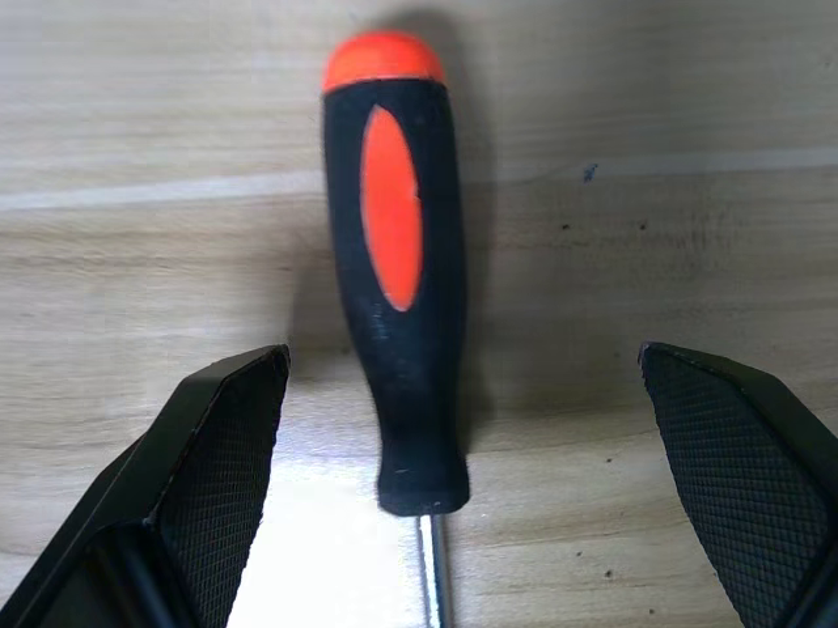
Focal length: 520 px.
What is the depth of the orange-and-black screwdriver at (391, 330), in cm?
9.7
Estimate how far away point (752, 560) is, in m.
0.069
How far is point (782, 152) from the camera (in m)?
0.112
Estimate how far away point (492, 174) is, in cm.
11.0
